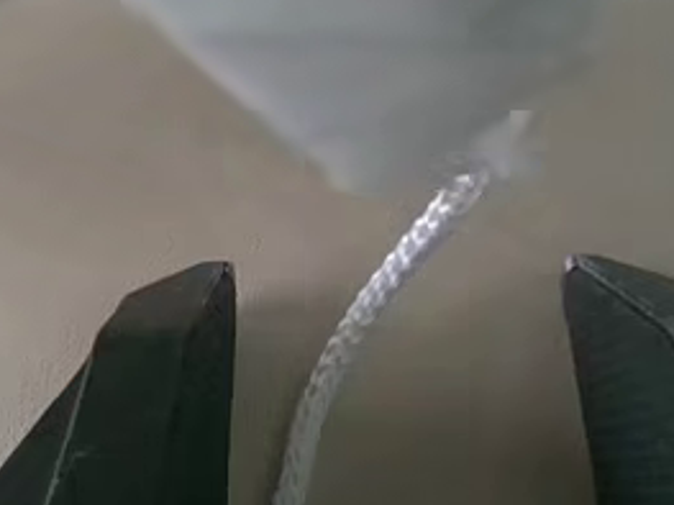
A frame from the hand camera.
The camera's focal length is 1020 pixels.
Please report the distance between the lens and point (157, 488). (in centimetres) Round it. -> ~7 cm
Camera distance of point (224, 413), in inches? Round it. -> ~3 in
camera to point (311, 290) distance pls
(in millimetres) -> ~108 mm
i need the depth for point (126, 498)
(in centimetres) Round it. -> ~7 cm
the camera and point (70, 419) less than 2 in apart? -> no
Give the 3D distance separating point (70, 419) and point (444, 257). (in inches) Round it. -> ~2 in
